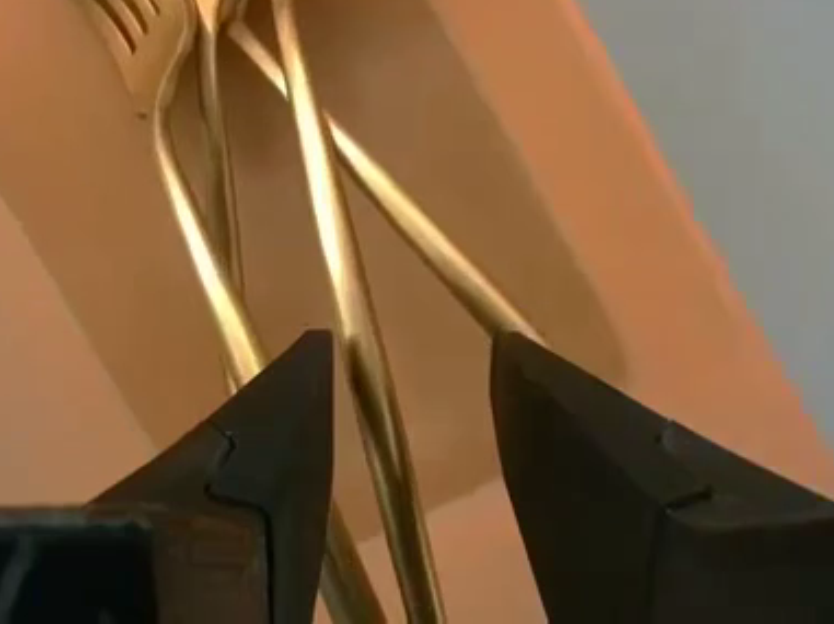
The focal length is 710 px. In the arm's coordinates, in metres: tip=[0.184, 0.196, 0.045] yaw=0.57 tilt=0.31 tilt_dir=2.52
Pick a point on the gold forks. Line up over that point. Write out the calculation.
Gold forks: at (217, 123)
Where the gripper would land: (422, 309)
Error right in the picture ≈ -0.041 m
Error up in the picture ≈ 0.039 m
Picture right, in the arm's axes = (cos(yaw), sin(yaw)) = (cos(0.57), sin(0.57)) = (0.842, 0.540)
Picture up, in the arm's axes = (-sin(yaw), cos(yaw)) = (-0.540, 0.842)
Move = error right * picture right + error up * picture up = -0.041 * (0.842, 0.540) + 0.039 * (-0.540, 0.842) = (-0.056, 0.011) m
Goal = tip + move = (0.184, 0.196) + (-0.056, 0.011) = (0.128, 0.207) m
Length of the move = sqrt((-0.056)^2 + 0.011^2) = 0.057 m
Lined up before the move (within 0.02 m)? 0.057 >= 0.02, so no
